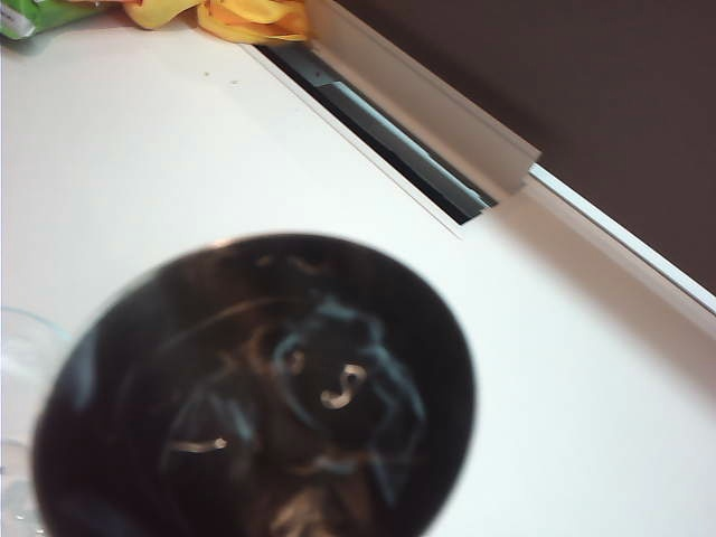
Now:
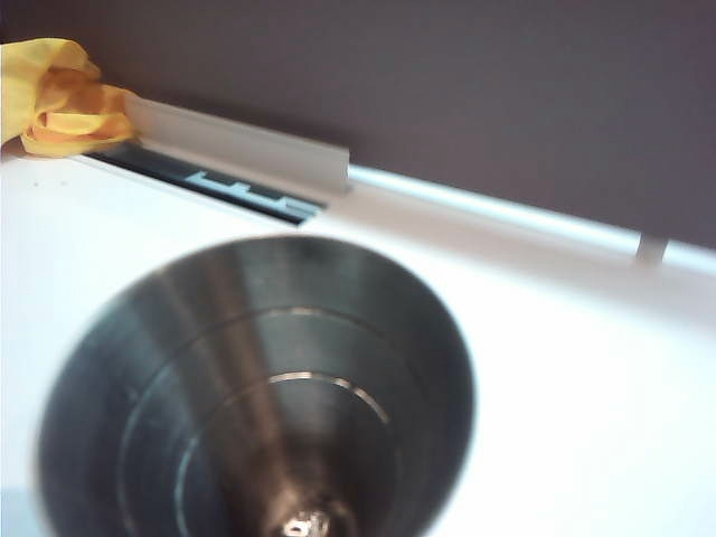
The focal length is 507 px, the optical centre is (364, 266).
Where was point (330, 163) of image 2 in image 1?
[515, 155]
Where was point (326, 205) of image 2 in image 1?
[493, 200]
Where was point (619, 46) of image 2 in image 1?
out of view
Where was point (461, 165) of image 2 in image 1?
[663, 216]
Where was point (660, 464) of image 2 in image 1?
out of view
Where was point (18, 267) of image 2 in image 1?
[188, 188]
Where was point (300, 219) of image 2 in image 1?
[462, 217]
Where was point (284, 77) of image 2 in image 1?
[501, 41]
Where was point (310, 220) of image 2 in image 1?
[474, 218]
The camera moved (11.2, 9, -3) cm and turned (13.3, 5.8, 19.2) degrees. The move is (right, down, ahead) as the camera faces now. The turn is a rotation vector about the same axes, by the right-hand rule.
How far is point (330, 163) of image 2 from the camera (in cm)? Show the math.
Match in image 1: (515, 155)
Lens distortion: small
With the camera's turn undone = (515, 155) rotated by (-13.3, -5.8, -19.2) degrees = (434, 241)
Disparity in x = 434 - 330 = 104 px
Pixels from centre = 434 - 364 = 70 px
Depth = (focal length * move right - pixels from centre * move ahead) / disparity = (507 * 11.2 - 70 * (-3)) / 104 = (5678.4 - (-210)) / 104 = 5888.4 / 104 = 56.6 cm
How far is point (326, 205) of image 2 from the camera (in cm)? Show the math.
Match in image 1: (493, 200)
Lens distortion: small
With the camera's turn undone = (493, 200) rotated by (-13.3, -5.8, -19.2) degrees = (431, 287)
Disparity in x = 431 - 326 = 105 px
Pixels from centre = 431 - 364 = 67 px
Depth = (focal length * move right - pixels from centre * move ahead) / disparity = (507 * 11.2 - 67 * (-3)) / 105 = (5678.4 - (-201)) / 105 = 5879.4 / 105 = 56.0 cm
